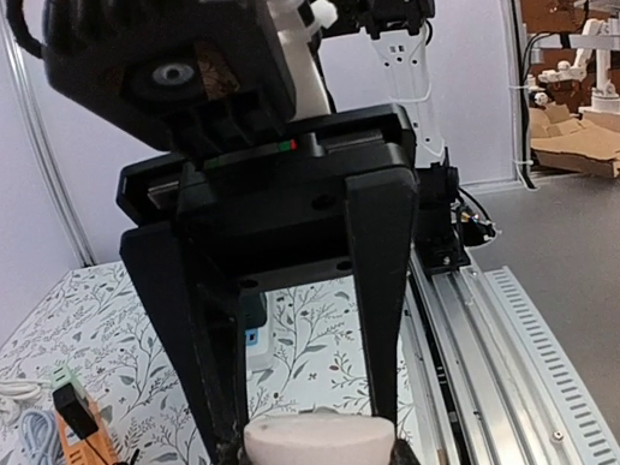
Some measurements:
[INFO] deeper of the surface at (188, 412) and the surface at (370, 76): the surface at (370, 76)
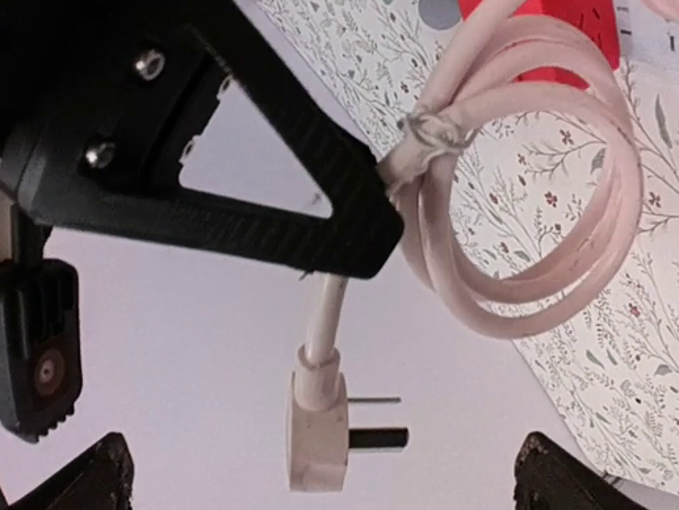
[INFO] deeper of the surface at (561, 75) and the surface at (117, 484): the surface at (561, 75)
